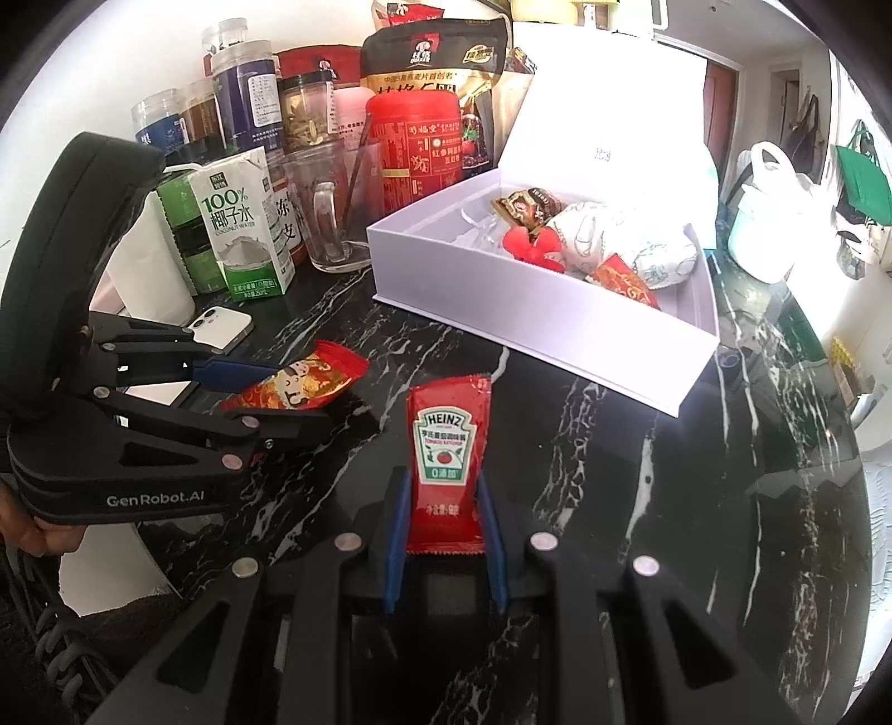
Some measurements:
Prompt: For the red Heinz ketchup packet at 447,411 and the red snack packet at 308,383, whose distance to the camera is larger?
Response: red snack packet

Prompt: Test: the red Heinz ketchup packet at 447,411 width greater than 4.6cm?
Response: no

